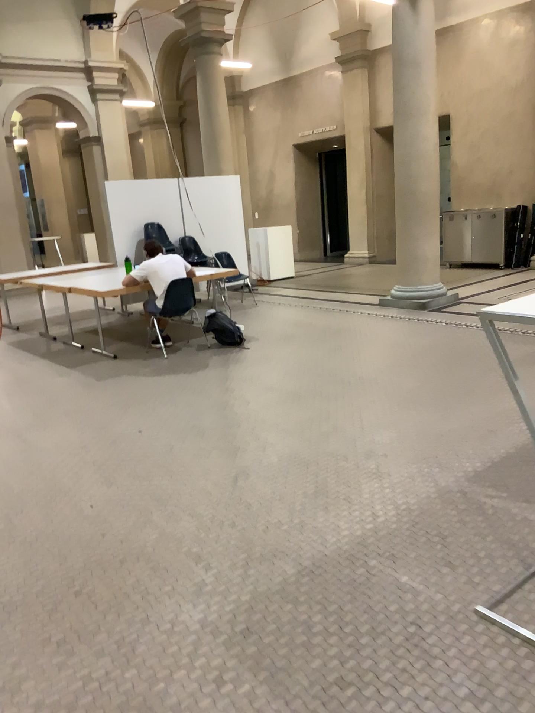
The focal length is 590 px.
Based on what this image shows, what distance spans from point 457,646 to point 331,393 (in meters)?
2.76

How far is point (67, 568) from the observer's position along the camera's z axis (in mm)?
2562

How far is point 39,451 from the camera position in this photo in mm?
3896

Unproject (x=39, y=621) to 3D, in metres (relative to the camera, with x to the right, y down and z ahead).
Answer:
(-0.86, 1.03, 2.24)

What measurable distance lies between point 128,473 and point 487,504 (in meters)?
1.97

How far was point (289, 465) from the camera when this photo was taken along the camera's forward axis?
3418 mm

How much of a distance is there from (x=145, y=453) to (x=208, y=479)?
1.99 ft

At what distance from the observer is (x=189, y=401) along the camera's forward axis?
4672 millimetres

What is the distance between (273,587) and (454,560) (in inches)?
29.5

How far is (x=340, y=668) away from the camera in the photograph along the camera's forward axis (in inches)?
75.4

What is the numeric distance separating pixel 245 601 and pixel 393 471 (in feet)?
4.23

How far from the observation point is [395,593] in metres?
2.24

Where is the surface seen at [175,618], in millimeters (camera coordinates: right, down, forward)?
(-337, 1002, 2199)

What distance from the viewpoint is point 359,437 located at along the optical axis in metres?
3.74

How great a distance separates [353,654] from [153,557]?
1.01 m

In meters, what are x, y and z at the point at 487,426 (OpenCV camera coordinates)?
(1.39, 0.49, 3.73)

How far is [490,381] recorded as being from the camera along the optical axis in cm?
460

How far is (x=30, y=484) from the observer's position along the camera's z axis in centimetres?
342
